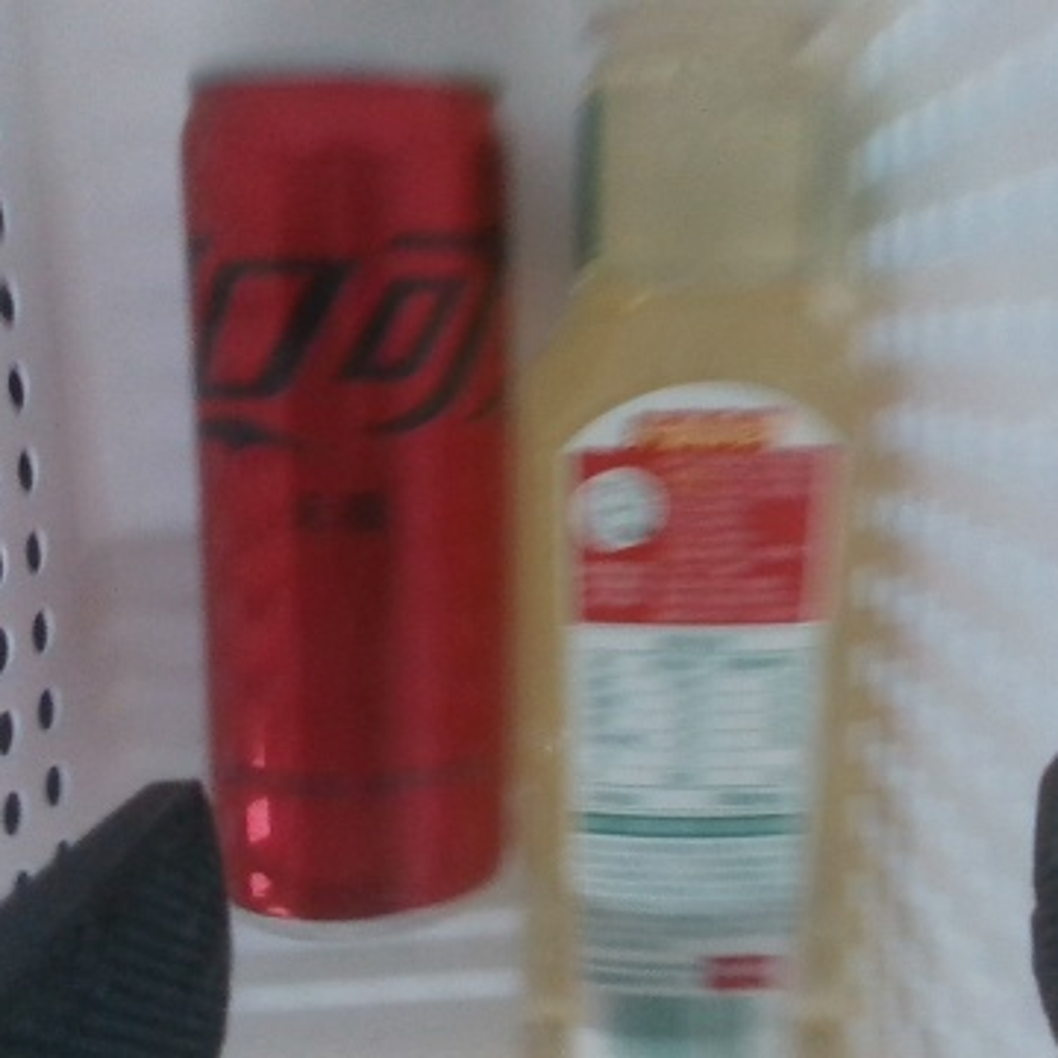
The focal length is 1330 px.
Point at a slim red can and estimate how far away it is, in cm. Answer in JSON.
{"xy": [345, 195], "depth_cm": 20.4}
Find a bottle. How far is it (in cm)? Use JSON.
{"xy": [686, 395], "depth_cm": 20.2}
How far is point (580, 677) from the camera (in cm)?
21.0
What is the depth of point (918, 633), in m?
0.27
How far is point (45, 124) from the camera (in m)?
0.25
